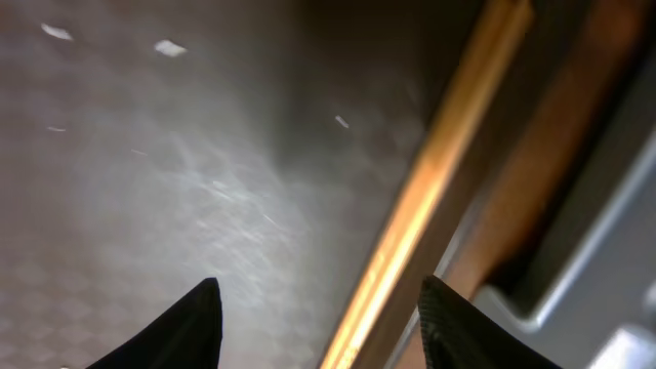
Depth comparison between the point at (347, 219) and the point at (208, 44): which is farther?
the point at (347, 219)
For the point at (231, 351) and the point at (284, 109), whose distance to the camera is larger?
the point at (231, 351)
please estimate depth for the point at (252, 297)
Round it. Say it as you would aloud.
sixteen centimetres
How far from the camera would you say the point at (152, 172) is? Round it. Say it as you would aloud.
thirteen centimetres
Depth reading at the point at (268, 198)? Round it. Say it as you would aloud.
fourteen centimetres
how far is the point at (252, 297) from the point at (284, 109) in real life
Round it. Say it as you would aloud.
nine centimetres
